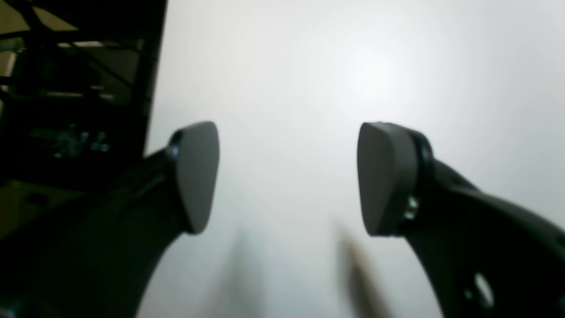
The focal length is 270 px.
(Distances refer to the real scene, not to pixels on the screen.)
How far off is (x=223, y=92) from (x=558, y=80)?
265 millimetres

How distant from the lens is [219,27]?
282 millimetres

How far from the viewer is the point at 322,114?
228 mm

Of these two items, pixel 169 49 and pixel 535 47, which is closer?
pixel 535 47

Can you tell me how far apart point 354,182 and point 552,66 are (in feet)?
0.525

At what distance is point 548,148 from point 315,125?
0.163 m

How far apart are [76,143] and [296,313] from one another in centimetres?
122.0

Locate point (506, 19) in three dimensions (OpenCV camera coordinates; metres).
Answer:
(0.168, -0.105, 0.191)

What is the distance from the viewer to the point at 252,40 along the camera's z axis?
0.265 metres

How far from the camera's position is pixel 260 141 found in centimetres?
24.4

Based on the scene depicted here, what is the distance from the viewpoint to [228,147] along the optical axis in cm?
25.4

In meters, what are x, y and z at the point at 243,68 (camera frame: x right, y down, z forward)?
(-0.038, -0.089, 0.263)

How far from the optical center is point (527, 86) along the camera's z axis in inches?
7.12

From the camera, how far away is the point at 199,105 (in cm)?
27.4

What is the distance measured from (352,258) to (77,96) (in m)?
1.341

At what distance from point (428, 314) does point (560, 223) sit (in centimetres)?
10.4

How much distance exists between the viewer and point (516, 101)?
18.2 centimetres

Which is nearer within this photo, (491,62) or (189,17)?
(491,62)

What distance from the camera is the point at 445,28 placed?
20.5 centimetres

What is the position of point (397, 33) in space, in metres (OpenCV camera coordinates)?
(0.095, -0.104, 0.217)
